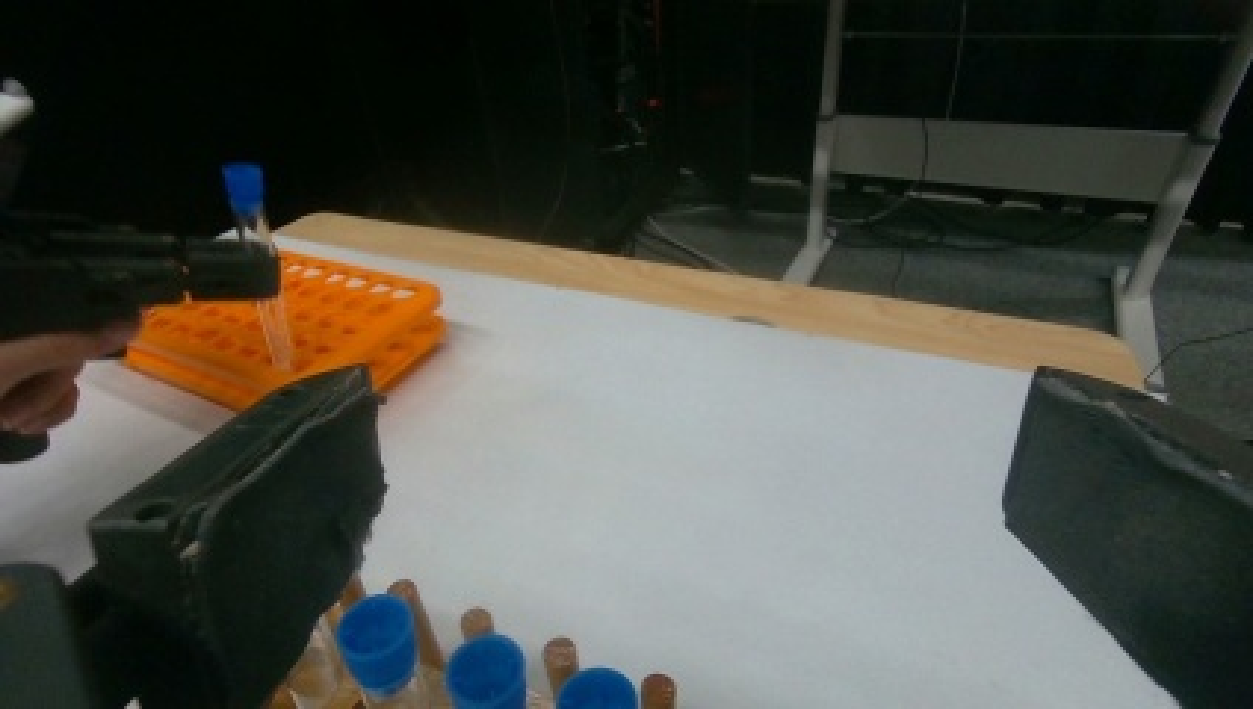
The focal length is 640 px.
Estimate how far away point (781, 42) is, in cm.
191.1
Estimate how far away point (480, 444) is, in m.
0.372
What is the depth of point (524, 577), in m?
0.297
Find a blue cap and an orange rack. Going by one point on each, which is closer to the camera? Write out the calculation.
Blue cap: at (376, 624), depth ≈ 14.6 cm
Orange rack: at (362, 317), depth ≈ 40.6 cm
Compare the depths: 14.6 < 40.6
Closer to the camera: blue cap
